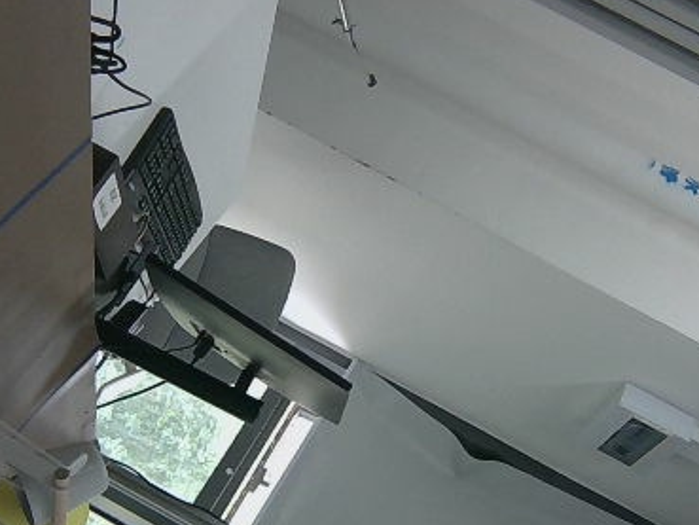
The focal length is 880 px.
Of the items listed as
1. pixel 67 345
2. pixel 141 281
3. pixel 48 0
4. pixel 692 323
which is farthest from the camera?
pixel 692 323

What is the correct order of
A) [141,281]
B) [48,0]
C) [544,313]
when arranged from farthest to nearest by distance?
[544,313], [141,281], [48,0]

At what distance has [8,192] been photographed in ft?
2.633

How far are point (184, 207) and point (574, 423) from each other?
5.967ft

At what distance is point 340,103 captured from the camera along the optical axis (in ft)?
8.636

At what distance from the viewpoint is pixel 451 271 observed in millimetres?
2666

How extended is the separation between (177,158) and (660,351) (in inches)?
65.03

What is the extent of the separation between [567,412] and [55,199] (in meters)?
2.316

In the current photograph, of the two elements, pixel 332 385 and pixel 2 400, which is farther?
pixel 332 385

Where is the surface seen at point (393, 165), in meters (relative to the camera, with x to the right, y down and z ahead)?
(0.124, -0.274, 2.545)

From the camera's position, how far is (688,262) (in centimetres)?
257.6

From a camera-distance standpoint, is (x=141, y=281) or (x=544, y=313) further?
(x=544, y=313)

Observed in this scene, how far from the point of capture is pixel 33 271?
924 mm

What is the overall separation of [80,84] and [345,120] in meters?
1.803

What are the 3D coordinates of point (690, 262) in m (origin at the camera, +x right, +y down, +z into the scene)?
(0.994, 0.001, 2.576)

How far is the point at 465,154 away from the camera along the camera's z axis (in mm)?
2629

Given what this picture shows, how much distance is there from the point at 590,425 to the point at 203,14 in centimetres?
203.1

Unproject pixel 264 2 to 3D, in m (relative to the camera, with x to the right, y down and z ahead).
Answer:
(-0.142, -0.430, 1.506)

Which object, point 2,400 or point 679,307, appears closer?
point 2,400

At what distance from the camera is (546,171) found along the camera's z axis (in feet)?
8.713

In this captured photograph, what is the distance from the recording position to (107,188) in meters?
1.097

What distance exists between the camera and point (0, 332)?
92.0 cm

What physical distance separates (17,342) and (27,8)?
0.415m
